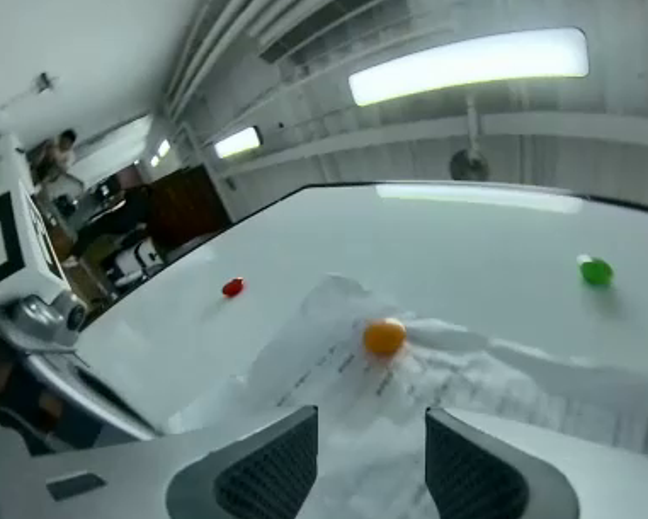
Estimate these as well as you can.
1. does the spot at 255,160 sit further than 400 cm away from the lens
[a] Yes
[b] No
b
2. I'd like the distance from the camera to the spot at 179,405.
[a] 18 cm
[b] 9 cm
a
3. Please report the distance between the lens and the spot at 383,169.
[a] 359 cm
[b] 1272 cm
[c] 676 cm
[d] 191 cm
d
